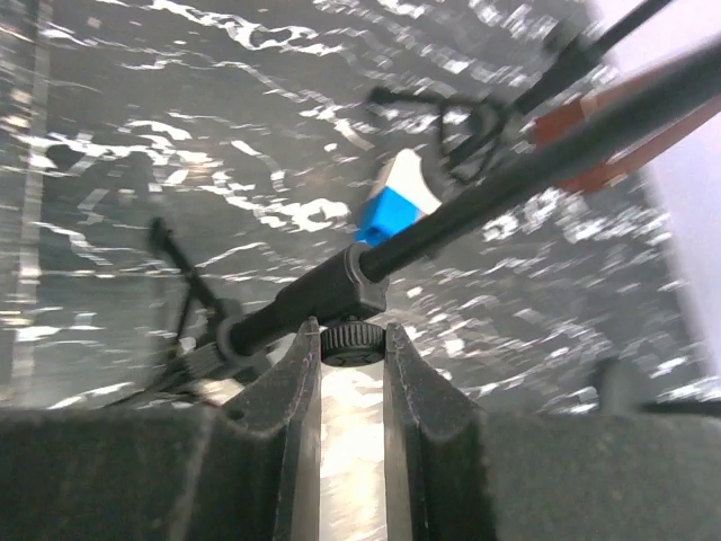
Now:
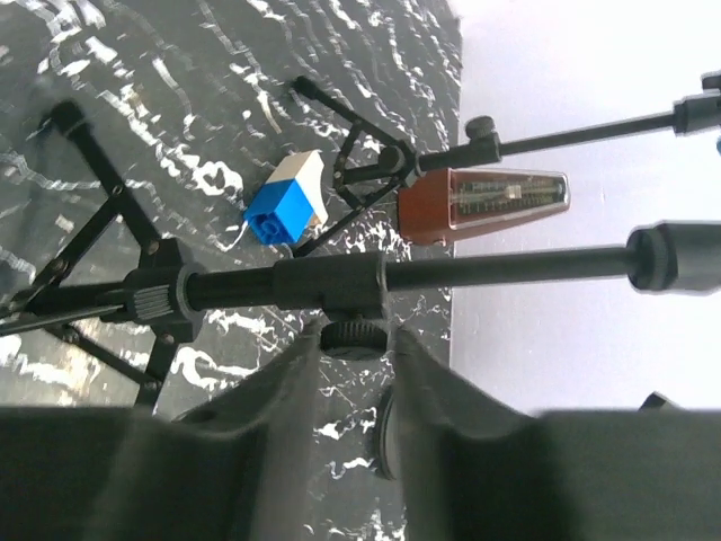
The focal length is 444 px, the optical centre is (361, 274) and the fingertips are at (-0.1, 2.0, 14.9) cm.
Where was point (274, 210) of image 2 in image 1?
[372, 223]
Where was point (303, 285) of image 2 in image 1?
[298, 305]
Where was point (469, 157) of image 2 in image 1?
[563, 75]
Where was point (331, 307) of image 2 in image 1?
[323, 316]
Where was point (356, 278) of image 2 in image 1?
[333, 282]
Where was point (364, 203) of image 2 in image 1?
[474, 177]
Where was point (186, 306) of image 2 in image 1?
[234, 354]
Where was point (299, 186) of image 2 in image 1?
[394, 191]
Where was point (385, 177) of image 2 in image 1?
[489, 141]
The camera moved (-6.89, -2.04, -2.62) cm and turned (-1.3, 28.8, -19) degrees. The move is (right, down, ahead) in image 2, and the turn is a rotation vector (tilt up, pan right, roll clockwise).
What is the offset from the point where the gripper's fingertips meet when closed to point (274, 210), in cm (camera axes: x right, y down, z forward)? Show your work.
Match in image 1: (372, 223)
Lens distortion: small
With the camera's turn undone = (372, 223) rotated by (1.3, -28.8, 19) degrees = (157, 173)
Parallax in x = 157 − 274 = -117 px
Pixels from centre = 157 − 361 = -204 px
Depth = (focal length × move right − pixels from centre × move ahead) ÷ parallax = (444 × (-6.89) − (-204) × (-2.62)) ÷ (-117) = (-3059.16 − 534.48) ÷ (-117) = -3593.64 ÷ (-117) = 30.7 cm
Right of the camera = (x − centre x) × depth ÷ focal length = (274 − 361) × 30.7 ÷ 444 = -6.0 cm
Down from the camera = (y − centre y) × depth ÷ focal length = (210 − 274) × 30.7 ÷ 444 = -4.4 cm
From the fingertips = (right, down, depth) − fingertips = (-6.0, -4.4, 30.7) − (-0.1, 2.0, 14.9) = (-5.9, -6.4, 15.8) cm
If I closed now, would that point be between the fingertips? no
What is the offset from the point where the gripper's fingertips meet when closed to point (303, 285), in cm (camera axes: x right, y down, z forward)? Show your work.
Match in image 1: (298, 305)
Lens distortion: small
With the camera's turn undone = (298, 305) rotated by (1.3, -28.8, 19) degrees = (26, 230)
Parallax in x = 26 − 303 = -277 px
Pixels from centre = 26 − 361 = -335 px
Depth = (focal length × move right − pixels from centre × move ahead) ÷ parallax = (444 × (-6.89) − (-335) × (-2.62)) ÷ (-277) = (-3059.16 − 877.7) ÷ (-277) = -3936.86 ÷ (-277) = 14.2 cm
Right of the camera = (x − centre x) × depth ÷ focal length = (303 − 361) × 14.2 ÷ 444 = -1.9 cm
Down from the camera = (y − centre y) × depth ÷ focal length = (285 − 274) × 14.2 ÷ 444 = 0.4 cm
From the fingertips = (right, down, depth) − fingertips = (-1.9, 0.4, 14.2) − (-0.1, 2.0, 14.9) = (-1.8, -1.6, -0.7) cm
If I closed now, would that point be between the fingertips? maybe
